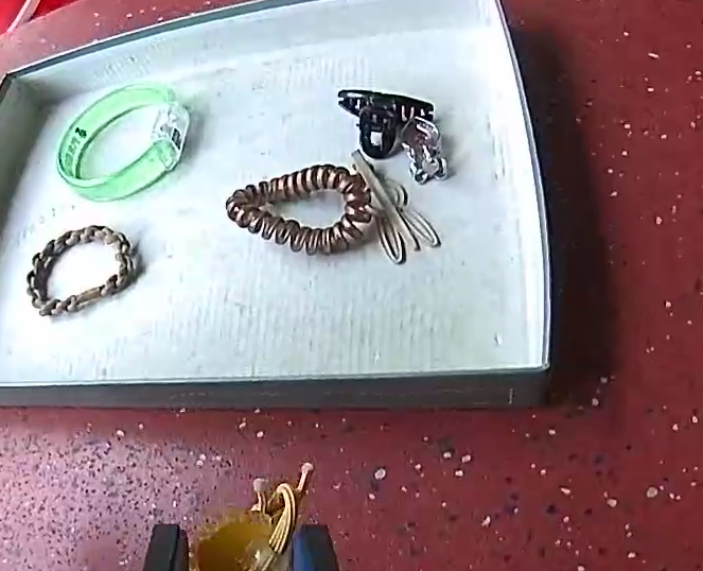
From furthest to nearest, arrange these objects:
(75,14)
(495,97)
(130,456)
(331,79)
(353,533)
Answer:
(75,14) → (331,79) → (495,97) → (130,456) → (353,533)

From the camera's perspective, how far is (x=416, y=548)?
0.22 meters

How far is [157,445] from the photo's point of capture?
25.7cm

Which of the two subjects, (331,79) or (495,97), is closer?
(495,97)

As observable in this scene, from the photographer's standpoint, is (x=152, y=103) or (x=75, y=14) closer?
(x=152, y=103)

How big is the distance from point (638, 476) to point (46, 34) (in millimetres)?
496

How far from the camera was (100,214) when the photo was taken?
32.5 centimetres

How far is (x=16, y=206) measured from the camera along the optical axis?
34.8cm

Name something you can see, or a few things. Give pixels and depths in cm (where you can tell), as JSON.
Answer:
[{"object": "brown coil hair tie", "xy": [303, 211]}, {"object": "amber bead", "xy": [241, 556], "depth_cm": 12.0}, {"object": "braided bracelet", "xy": [83, 269]}, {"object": "green bangle", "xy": [125, 142]}, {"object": "grey tray", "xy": [232, 390], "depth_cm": 23.5}]

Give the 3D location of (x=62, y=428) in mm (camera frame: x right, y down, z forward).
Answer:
(-132, 64, 272)

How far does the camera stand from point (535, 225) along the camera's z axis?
0.799 ft

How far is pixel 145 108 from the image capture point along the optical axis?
1.171ft

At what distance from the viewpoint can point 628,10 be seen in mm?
326

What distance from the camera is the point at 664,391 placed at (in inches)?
8.86

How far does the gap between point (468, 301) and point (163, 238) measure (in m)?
0.15

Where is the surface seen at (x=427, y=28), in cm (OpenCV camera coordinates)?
(4.5, -13.9, 33.3)

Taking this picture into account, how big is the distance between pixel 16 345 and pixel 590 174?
11.33 inches

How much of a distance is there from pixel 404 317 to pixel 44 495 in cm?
17.6
